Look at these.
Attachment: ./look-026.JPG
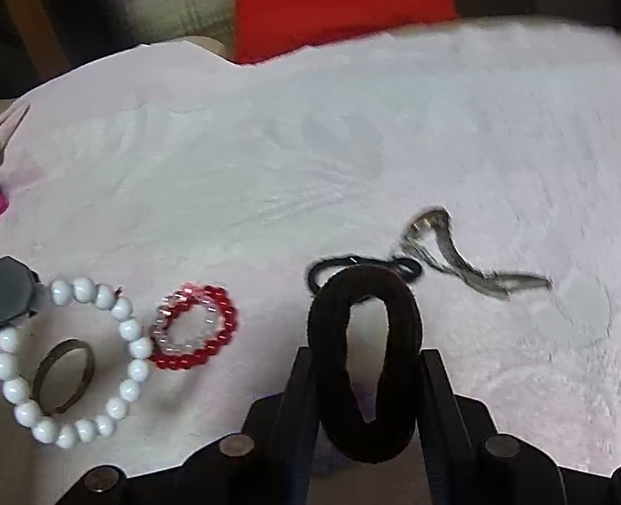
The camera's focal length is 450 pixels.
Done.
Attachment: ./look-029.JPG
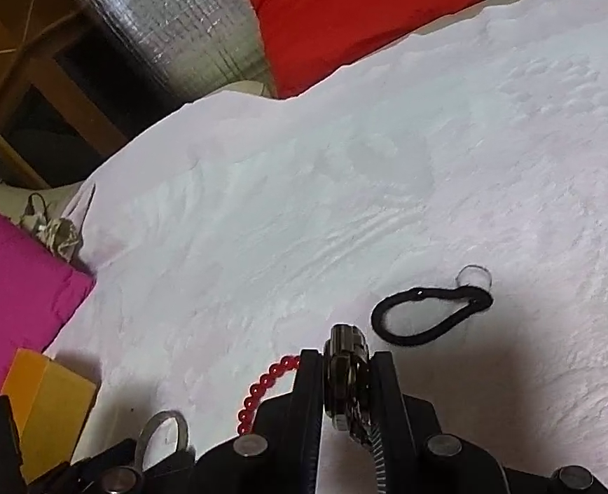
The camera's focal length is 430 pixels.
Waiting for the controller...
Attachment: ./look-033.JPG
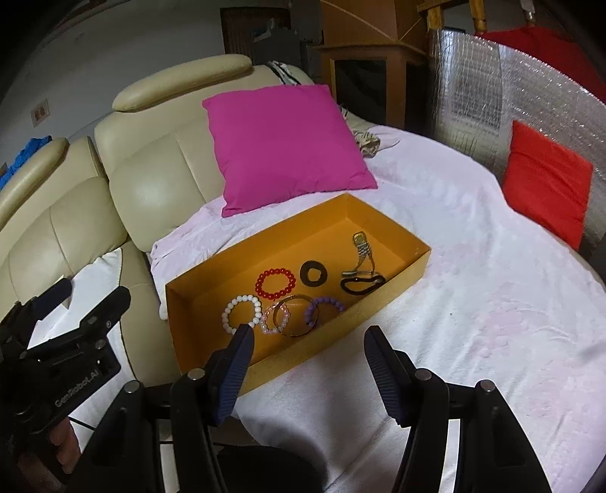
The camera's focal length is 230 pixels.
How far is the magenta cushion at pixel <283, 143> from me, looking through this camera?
19.2 in
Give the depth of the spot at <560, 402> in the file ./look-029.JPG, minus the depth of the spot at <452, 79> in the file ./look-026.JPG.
-10.4 in
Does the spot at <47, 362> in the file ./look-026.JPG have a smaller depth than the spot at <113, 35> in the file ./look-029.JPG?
yes
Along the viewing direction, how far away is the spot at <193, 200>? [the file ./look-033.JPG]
20.9 in
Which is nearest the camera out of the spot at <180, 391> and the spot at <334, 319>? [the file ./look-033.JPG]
the spot at <180, 391>
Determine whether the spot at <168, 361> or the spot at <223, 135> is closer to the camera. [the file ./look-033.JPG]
the spot at <168, 361>
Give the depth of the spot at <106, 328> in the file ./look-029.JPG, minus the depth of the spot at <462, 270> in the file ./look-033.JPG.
6.2 in
